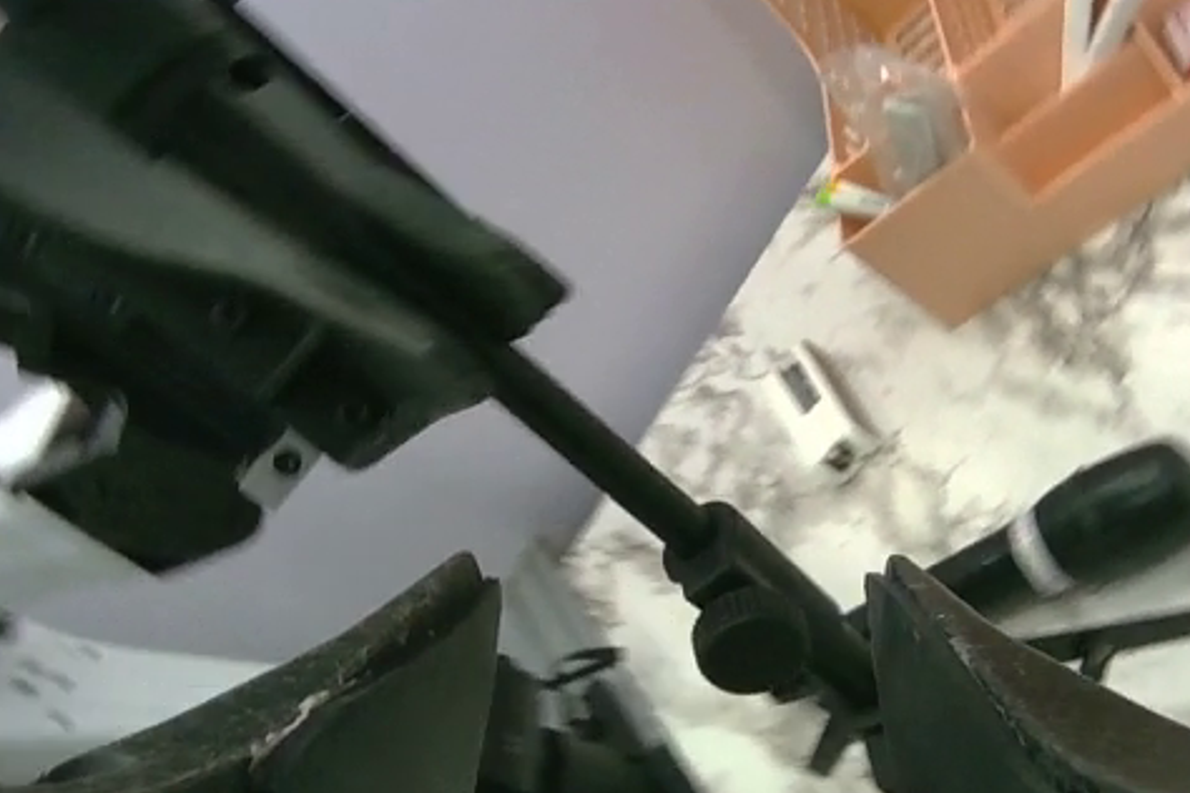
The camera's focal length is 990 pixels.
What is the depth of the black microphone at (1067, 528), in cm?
38.6
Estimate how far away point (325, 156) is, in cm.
16.2
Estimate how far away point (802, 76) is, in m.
0.77
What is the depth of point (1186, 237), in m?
0.45
